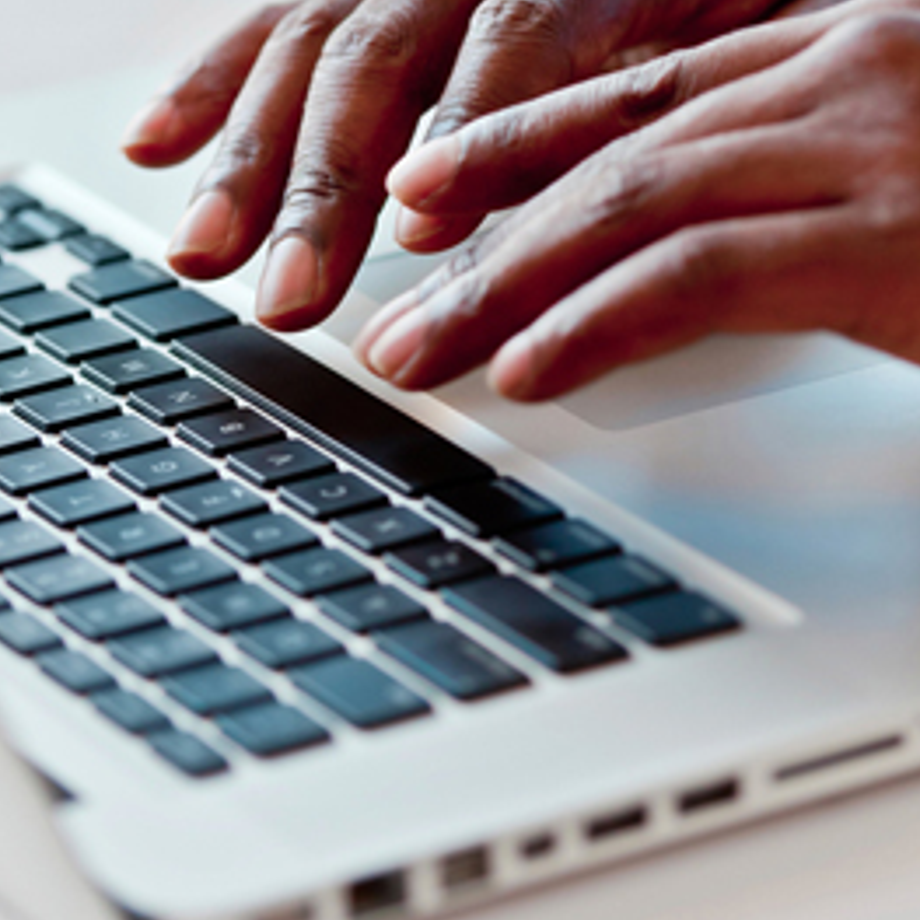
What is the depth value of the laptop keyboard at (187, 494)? 76.3 cm
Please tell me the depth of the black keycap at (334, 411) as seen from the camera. 80.3 cm
